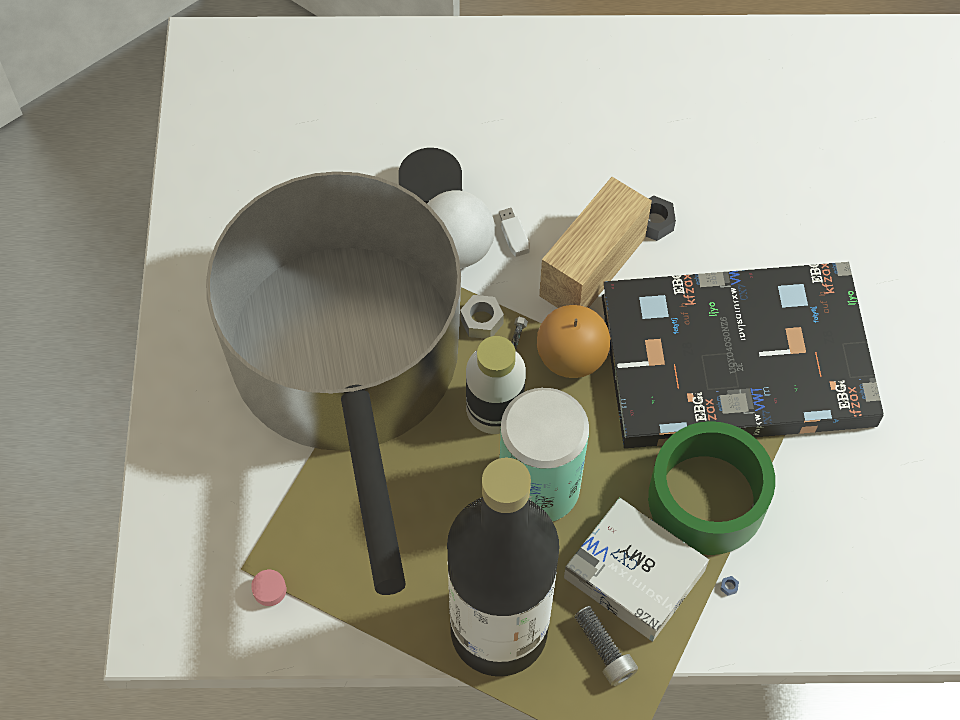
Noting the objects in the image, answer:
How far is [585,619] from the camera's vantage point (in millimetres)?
1243

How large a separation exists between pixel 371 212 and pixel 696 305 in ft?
0.933

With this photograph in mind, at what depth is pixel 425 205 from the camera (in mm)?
1297

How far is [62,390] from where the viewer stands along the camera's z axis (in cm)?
222.1

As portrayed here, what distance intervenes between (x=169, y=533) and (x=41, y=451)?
949mm

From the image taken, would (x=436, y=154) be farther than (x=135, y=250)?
No

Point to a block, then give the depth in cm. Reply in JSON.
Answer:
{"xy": [595, 246], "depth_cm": 134.4}

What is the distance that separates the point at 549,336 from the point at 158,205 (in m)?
0.380

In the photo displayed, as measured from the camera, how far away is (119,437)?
2.189 m

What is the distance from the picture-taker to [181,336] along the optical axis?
1.375 metres

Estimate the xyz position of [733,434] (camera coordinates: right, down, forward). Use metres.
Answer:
(0.201, 0.059, 1.281)

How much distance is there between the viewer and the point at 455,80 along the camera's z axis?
4.911 ft

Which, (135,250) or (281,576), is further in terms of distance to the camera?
(135,250)

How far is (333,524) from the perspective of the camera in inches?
51.04

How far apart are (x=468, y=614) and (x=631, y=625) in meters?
0.181

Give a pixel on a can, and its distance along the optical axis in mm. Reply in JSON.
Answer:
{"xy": [547, 446], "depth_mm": 1195}

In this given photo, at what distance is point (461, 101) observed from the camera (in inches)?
58.51

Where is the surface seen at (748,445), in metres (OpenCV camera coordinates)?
(0.212, 0.068, 1.277)

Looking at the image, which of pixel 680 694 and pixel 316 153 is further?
pixel 680 694
